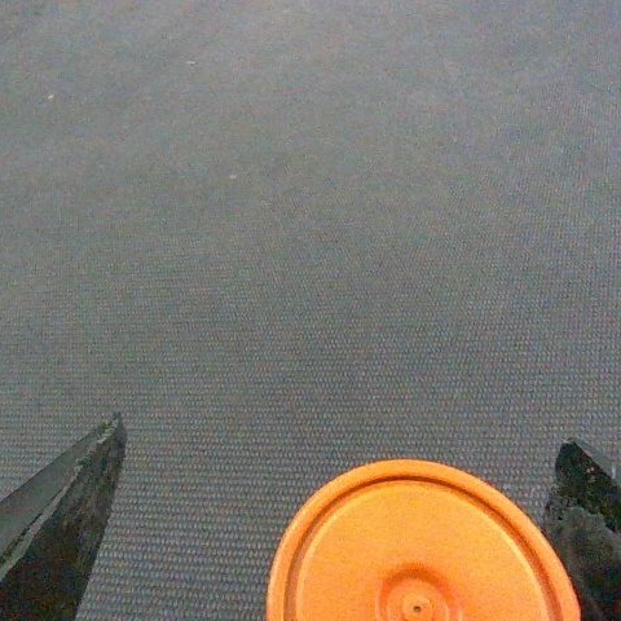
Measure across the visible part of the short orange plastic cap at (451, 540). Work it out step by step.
True size ≈ 4.1 cm
Endpoints: (281, 540), (546, 540)
Size in pixels = 546 − 281 = 265 px
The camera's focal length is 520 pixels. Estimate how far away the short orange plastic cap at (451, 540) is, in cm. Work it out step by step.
Depth = focal length × true size ÷ size in pixels = 520 × 4.1 ÷ 265 = 8.0 cm
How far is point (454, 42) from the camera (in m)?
0.37
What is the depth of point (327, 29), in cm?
41.0
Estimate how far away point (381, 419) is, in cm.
18.1
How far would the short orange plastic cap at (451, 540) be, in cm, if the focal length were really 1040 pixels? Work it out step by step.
Depth = focal length × true size ÷ size in pixels = 1040 × 4.1 ÷ 265 = 16.1 cm
